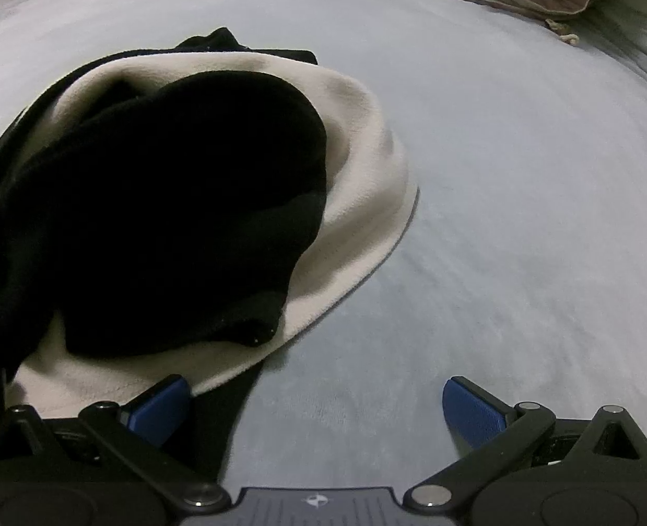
range delta the surface at 316,2 minus the surface at 306,354: 34.7 cm
range delta the surface at 265,401 minus the surface at 119,432: 6.1 cm
range delta the surface at 587,185 minus the surface at 282,266: 8.9 cm
point-to-point distance the surface at 587,185–the surface at 306,354: 24.5 cm
lens-to-surface at 87,10 distance: 56.6 cm
the surface at 316,2–the surface at 282,266 distance: 52.4 cm
the surface at 87,10 ↔ the surface at 265,401 distance: 85.5 cm
